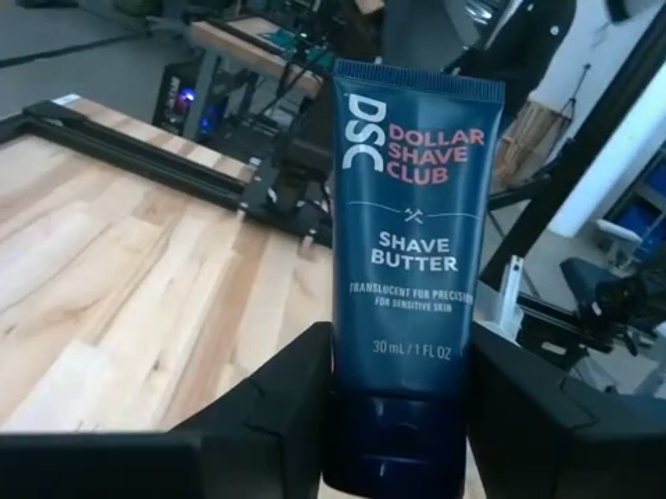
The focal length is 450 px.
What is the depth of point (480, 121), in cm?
8.8
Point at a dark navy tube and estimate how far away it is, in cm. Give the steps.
Pixel: (414, 221)
Endpoints: (334, 276), (473, 291)
Span in pixels = √((473 − 334)² + (291 − 276)²) = 140 px
Real span ≈ 2.9 cm
Distance from the camera = focal length × real span / span in pixels = 450 × 2.9 / 140 = 9.3 cm
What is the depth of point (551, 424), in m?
0.061
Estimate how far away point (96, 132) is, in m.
0.667
